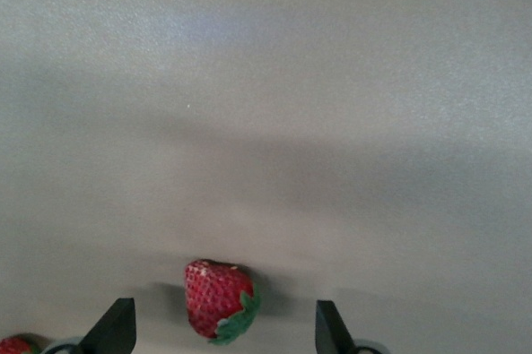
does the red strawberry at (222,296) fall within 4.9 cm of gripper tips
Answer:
yep
